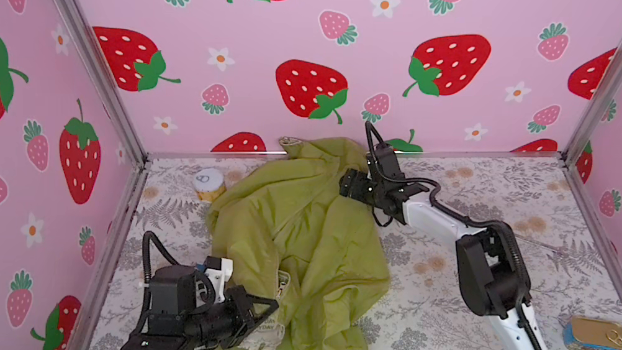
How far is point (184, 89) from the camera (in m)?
1.115
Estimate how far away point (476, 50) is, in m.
1.047
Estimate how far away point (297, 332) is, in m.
0.879
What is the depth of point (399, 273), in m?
1.009
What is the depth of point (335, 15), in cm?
97.7
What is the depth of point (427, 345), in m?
0.910
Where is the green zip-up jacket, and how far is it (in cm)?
(296, 226), 105.2 cm
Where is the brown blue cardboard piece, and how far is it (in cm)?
(598, 336), 88.0 cm
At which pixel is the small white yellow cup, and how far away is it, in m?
(208, 183), 1.112 m
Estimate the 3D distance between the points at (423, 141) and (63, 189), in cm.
88.3
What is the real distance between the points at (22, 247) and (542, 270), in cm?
105.5
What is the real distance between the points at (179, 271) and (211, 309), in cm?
8.6
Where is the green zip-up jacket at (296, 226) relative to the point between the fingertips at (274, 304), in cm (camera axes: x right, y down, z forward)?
1.9, -12.2, 24.9
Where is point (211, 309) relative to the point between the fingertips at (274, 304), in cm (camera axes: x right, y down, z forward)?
-8.6, -1.4, -9.3
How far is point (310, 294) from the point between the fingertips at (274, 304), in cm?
15.5
